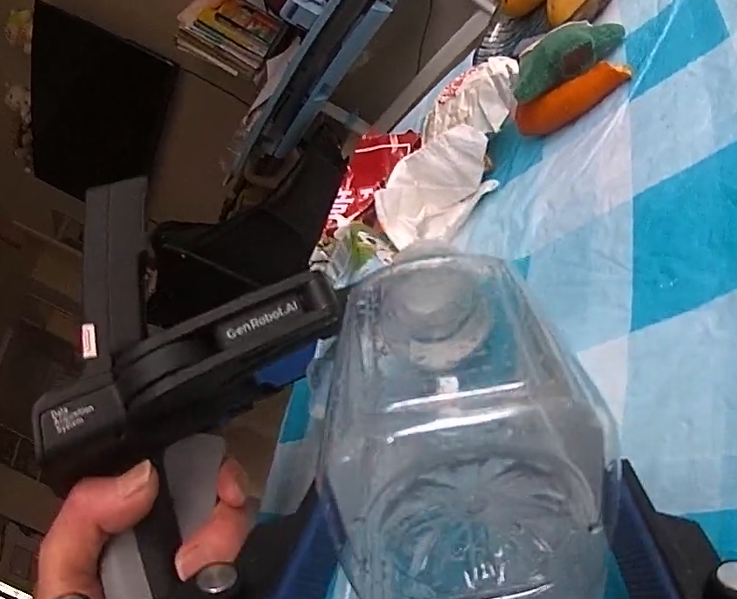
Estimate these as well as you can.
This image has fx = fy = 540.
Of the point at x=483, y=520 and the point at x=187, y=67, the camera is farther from the point at x=187, y=67.
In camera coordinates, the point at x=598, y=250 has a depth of 17.4 cm.
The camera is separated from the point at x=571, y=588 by 9.7 cm.
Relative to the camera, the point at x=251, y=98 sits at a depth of 188.2 cm.
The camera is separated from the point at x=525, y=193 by 24.0 cm.
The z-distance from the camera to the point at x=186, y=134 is 213.0 cm.
